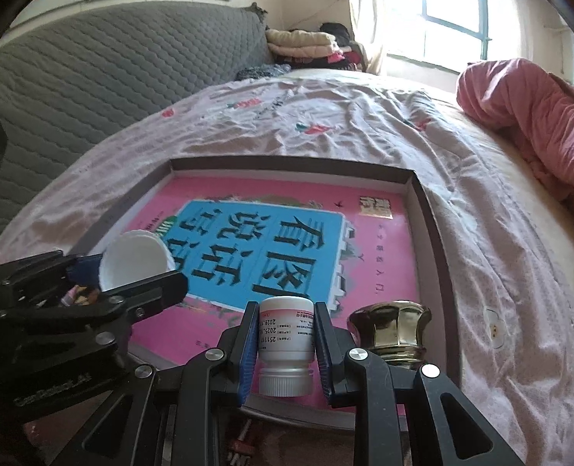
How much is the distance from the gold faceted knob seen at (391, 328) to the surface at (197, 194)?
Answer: 238 mm
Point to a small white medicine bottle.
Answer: (287, 336)
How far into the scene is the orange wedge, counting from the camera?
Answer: no orange wedge in this image
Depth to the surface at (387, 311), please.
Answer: 93 mm
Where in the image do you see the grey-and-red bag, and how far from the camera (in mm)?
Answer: no grey-and-red bag visible
